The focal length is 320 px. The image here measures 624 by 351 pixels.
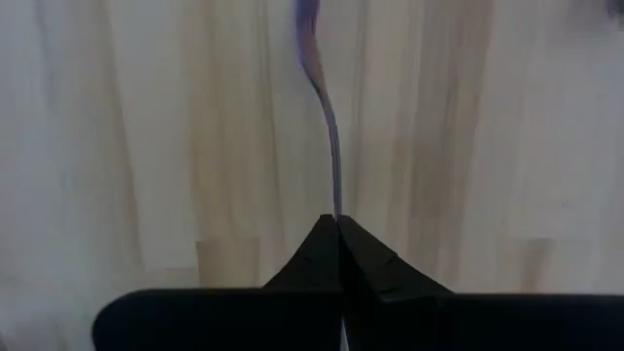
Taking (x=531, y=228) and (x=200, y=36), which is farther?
(x=531, y=228)

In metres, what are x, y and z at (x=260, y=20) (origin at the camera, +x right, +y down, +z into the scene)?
(-0.020, -0.058, 0.116)

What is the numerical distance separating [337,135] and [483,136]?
6.2 centimetres

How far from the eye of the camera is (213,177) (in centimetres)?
12.8

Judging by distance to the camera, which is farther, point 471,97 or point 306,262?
point 471,97

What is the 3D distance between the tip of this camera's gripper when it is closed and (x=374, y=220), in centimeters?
3.3

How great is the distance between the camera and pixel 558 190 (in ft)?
0.464

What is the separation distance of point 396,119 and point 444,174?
0.032 m

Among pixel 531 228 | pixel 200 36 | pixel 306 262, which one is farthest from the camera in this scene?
pixel 531 228

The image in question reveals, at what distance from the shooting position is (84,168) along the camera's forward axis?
12.3 centimetres

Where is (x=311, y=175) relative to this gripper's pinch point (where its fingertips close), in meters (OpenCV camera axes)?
(-0.011, -0.021, 0.021)

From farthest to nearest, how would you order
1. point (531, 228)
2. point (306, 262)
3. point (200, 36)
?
1. point (531, 228)
2. point (200, 36)
3. point (306, 262)

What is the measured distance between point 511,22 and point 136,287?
7.47 inches

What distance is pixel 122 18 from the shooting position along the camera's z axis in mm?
113

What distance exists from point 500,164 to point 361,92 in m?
0.069

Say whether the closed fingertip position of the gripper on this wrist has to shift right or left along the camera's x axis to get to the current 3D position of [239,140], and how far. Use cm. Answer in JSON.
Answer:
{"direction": "left", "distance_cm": 4.0}

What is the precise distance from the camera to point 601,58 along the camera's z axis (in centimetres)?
12.9

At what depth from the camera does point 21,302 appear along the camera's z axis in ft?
0.439

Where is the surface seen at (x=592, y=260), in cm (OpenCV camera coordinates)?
(13.5, 4.0, 15.1)

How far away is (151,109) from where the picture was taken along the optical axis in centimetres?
12.0

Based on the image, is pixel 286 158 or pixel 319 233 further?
pixel 286 158

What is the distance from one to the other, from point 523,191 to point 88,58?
0.185 metres

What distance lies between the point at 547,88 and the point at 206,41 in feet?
0.455

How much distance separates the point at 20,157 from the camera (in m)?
0.121

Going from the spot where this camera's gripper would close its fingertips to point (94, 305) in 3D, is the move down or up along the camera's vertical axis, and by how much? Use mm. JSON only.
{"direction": "down", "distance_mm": 37}

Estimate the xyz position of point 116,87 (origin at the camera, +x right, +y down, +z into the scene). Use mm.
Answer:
(-74, -34, 118)

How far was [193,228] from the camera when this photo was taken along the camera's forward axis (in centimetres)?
13.2
